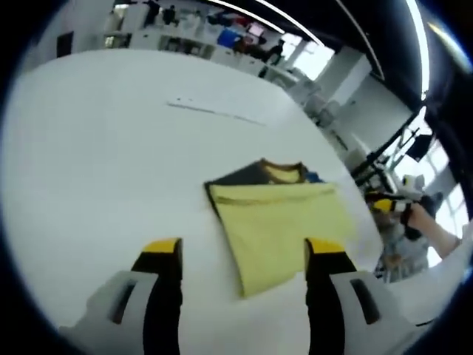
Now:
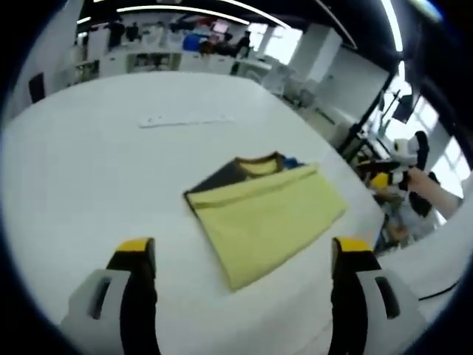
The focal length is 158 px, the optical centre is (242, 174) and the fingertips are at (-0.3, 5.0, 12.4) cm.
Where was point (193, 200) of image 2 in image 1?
[216, 192]
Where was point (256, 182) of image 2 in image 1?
[278, 188]
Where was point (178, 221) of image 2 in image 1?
[196, 213]
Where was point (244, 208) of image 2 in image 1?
[265, 213]
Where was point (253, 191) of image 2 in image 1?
[274, 197]
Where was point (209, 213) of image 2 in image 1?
[229, 210]
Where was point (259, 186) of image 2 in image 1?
[280, 192]
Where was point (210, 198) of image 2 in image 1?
[232, 195]
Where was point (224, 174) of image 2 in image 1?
[248, 173]
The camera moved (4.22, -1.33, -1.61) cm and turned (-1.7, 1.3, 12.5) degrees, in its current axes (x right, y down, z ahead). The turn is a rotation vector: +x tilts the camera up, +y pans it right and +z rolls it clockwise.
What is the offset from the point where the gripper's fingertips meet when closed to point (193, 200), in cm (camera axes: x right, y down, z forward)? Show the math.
In image 1: (216, 192)
Lens distortion: too large to triangulate
Estimated depth ≈ 24.1 cm
Right of the camera ≈ -7.8 cm
Down from the camera ≈ 4.2 cm
From the fingertips = (right, down, depth) − fingertips = (-7.8, 4.2, 24.1) − (-0.3, 5.0, 12.4) = (-7.5, -0.8, 11.7) cm
If I closed now, would that point be between the fingertips? no
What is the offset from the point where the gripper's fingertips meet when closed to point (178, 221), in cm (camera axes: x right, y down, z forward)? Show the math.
In image 1: (196, 213)
Lens distortion: too large to triangulate
Estimated depth ≈ 22.3 cm
Right of the camera ≈ -10.0 cm
Down from the camera ≈ 7.3 cm
From the fingertips = (right, down, depth) − fingertips = (-10.0, 7.3, 22.3) − (-0.3, 5.0, 12.4) = (-9.7, 2.3, 9.9) cm
If I closed now, would that point be between the fingertips? no
